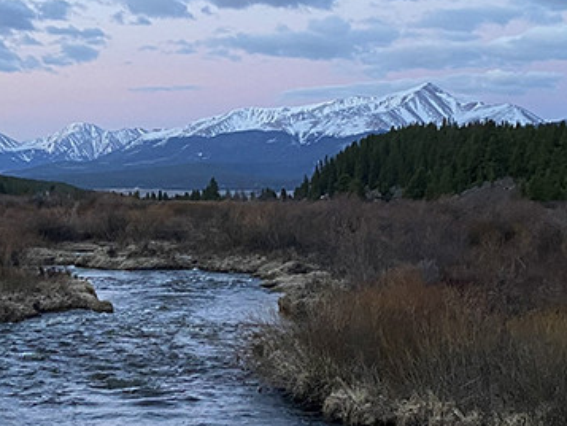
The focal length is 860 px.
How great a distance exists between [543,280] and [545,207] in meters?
27.1

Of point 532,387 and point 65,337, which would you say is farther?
point 65,337

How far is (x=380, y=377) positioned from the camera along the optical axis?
16.8 meters

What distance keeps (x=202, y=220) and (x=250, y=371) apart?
39.0m

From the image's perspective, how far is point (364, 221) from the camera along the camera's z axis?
3885cm

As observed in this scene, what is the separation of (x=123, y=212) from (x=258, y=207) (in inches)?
403

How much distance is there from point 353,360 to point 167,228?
4035 centimetres

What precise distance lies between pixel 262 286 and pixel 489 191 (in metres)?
36.6

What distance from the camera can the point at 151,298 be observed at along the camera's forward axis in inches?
1358

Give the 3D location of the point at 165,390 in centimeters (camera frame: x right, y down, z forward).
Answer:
(-263, 394, 1903)

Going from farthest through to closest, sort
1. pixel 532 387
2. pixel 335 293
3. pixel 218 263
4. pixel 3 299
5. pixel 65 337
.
pixel 218 263 → pixel 3 299 → pixel 65 337 → pixel 335 293 → pixel 532 387

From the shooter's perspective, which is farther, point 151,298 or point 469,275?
point 151,298

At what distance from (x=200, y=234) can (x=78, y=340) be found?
31046mm

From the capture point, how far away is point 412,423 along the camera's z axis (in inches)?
612

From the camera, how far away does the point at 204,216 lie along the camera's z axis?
197ft

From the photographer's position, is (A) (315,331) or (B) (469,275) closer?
(A) (315,331)

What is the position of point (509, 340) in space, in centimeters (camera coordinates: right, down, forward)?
(388, 221, 1540)

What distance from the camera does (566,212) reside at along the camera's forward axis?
43.5m

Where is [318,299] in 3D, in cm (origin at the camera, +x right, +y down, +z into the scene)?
(86, 221, 2212)

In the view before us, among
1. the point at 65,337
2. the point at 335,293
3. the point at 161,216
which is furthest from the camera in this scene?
the point at 161,216

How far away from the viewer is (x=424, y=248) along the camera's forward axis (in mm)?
31275

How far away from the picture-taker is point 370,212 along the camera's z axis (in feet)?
174

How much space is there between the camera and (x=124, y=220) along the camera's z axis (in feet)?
195
